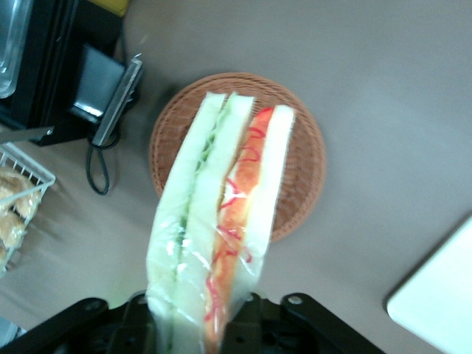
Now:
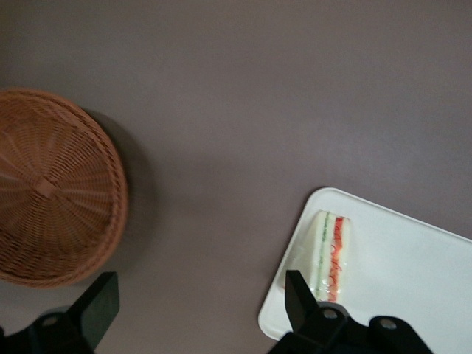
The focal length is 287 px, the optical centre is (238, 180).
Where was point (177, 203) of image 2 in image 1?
[347, 194]
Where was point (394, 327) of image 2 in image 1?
on the gripper
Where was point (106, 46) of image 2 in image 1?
[324, 40]
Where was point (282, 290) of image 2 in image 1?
[418, 283]
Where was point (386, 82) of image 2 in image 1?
out of view
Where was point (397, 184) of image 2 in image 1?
out of view
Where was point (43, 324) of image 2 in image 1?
on the gripper
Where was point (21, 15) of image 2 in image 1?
out of view
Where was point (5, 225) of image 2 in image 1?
hidden
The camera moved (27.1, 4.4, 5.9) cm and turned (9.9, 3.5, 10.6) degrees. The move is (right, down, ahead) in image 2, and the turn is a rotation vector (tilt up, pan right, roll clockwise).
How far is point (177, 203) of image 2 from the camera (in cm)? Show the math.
Same point in image 1: (347, 194)
Lens distortion: small
Without the rotation = (347, 194) rotated by (-9.9, -3.5, -10.6) degrees = (334, 225)
Shift in x = 334 − 177 = 157 px
Pixels from centre = 334 − 238 = 96 px
Depth = (focal length × move right − pixels from centre × move ahead) ÷ shift = (287 × 27.1 − 96 × 5.9) ÷ 157 = (7777.7 − 566.4) ÷ 157 = 7211.3 ÷ 157 = 45.9 cm
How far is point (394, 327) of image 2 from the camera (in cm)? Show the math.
Same point in image 1: it moves with the camera, so can't triangulate
Depth by eye ≈ 9.6 cm
